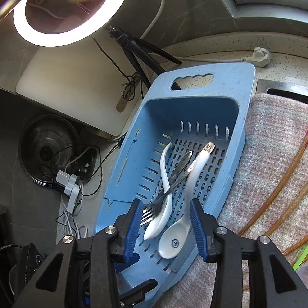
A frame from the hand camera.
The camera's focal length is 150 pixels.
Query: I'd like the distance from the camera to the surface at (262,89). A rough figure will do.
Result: 7 inches
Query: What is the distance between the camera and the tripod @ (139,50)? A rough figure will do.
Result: 9 inches
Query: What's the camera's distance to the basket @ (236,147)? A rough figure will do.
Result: 4 inches
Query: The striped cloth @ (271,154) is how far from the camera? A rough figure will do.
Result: 5 inches
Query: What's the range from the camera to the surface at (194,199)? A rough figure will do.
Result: 4 inches
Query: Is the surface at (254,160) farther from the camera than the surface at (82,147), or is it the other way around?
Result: the surface at (82,147)
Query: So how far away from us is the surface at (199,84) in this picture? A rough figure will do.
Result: 11 inches
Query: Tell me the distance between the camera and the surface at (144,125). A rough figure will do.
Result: 10 inches
